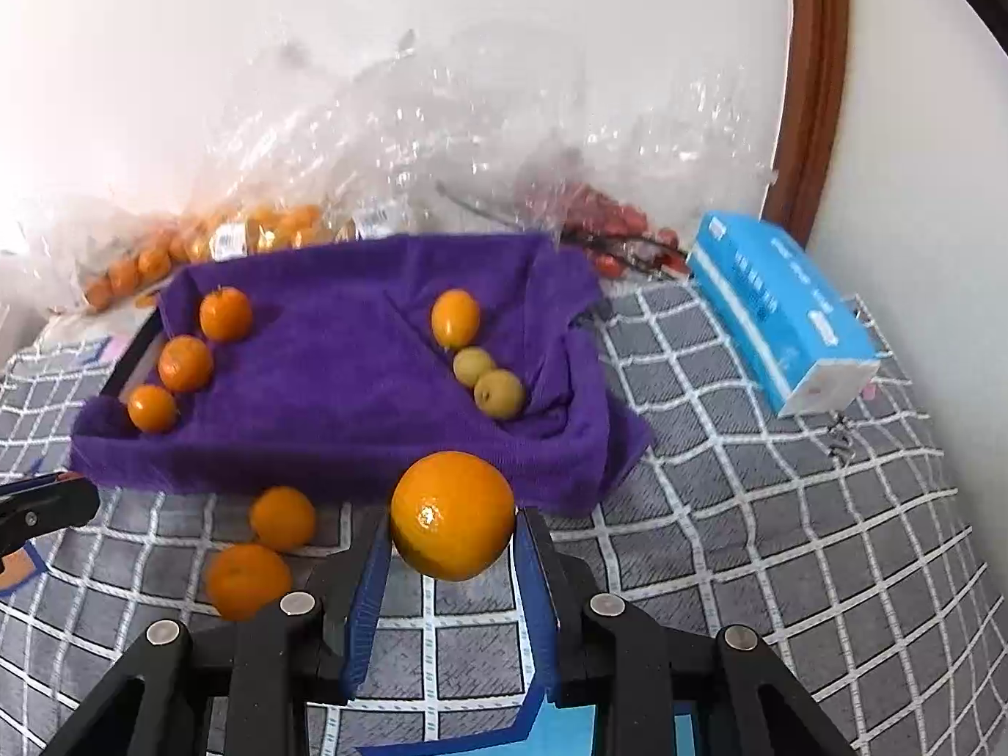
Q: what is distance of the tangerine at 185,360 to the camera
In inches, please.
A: 10.6 inches
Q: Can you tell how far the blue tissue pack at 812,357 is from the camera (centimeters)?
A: 19.5 centimeters
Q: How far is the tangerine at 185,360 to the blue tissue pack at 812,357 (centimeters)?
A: 39.2 centimeters
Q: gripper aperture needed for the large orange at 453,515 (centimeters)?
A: 3.1 centimeters
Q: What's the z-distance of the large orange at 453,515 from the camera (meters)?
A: 0.106 meters
